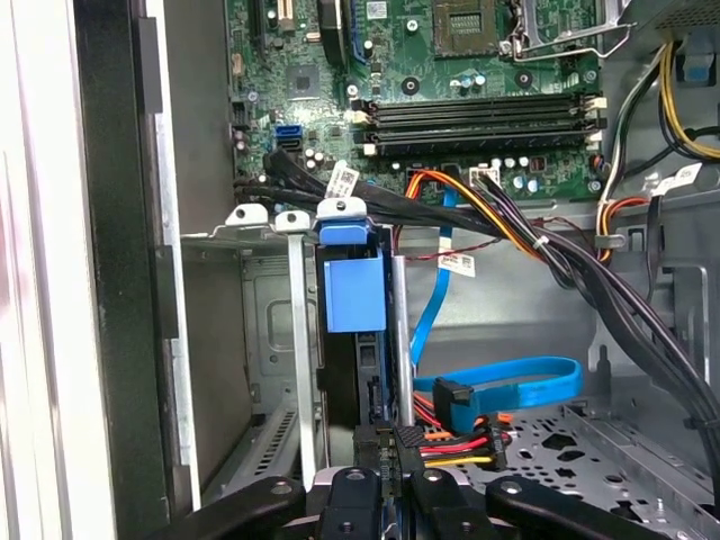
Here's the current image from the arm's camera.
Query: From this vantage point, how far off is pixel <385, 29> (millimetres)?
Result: ~295 millimetres
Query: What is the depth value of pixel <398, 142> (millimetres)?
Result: ~279 millimetres
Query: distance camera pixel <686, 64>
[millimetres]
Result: ~300 millimetres
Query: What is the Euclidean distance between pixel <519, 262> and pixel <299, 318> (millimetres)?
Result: ~206 millimetres
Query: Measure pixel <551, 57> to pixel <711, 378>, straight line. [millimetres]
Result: ~213 millimetres
